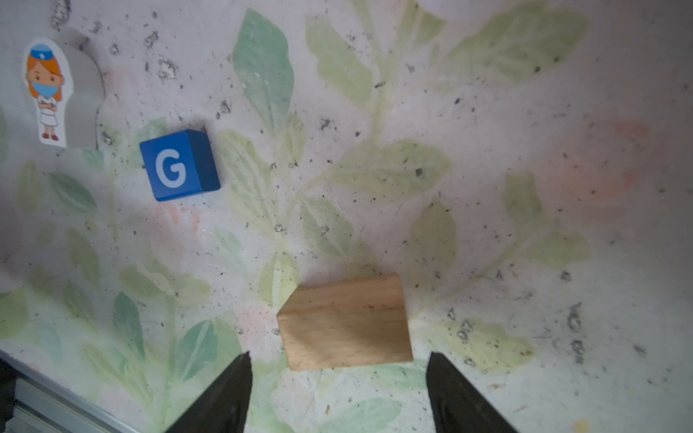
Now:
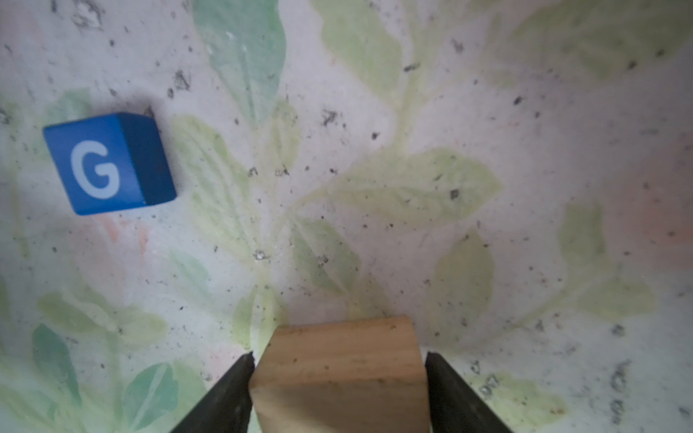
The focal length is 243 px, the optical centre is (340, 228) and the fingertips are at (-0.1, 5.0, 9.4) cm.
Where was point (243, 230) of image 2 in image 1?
[267, 209]
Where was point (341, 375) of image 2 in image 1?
[342, 305]
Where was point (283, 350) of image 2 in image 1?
[301, 297]
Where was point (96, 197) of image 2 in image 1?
[170, 187]
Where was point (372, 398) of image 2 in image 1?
[365, 322]
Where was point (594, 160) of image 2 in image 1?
[521, 139]
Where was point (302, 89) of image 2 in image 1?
[305, 106]
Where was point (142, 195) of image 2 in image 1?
[200, 184]
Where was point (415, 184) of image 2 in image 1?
[389, 167]
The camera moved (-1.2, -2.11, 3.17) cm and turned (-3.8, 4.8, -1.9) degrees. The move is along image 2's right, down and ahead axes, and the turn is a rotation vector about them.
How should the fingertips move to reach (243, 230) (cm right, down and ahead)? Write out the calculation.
Same point in image 1: (267, 209)
Lens distortion: small
With the camera's turn undone = (267, 209) rotated by (3.8, -4.8, 1.9) degrees = (244, 189)
Parallax in y = 189 - 230 = -41 px
Pixels from centre = 189 - 228 = -39 px
Depth = (focal length * move down - pixels from centre * move ahead) / parallax = (243 * (-2.11) - (-39) * 3.17) / (-41) = (-512.73 - (-123.63)) / (-41) = -389.1 / (-41) = 9.5 cm
Right of the camera = (x - centre x) * depth / focal length = (243 - 340) * 9.5 / 243 = -3.8 cm
Down from the camera = (y - centre y) * depth / focal length = (230 - 228) * 9.5 / 243 = 0.1 cm
Offset = (right, down, depth) - fingertips = (-3.8, 0.1, 9.5) - (-0.1, 5.0, 9.4) = (-3.7, -4.9, 0.1) cm
Between the fingers? no
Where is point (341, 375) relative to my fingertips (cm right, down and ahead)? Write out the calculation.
Same point in image 1: (342, 305)
Lens distortion: small
With the camera's turn undone = (342, 305) rotated by (3.8, -4.8, 1.9) degrees = (320, 288)
Parallax in y = 288 - 375 = -87 px
Pixels from centre = 288 - 228 = 60 px
Depth = (focal length * move down - pixels from centre * move ahead) / parallax = (243 * (-2.11) - 60 * 3.17) / (-87) = (-512.73 - 190.2) / (-87) = -702.93 / (-87) = 8.1 cm
Right of the camera: about 0.0 cm
Down from the camera: about 4.6 cm
Offset = (right, down, depth) - fingertips = (0.0, 4.6, 8.1) - (-0.1, 5.0, 9.4) = (0.1, -0.4, -1.3) cm
Between the fingers? maybe
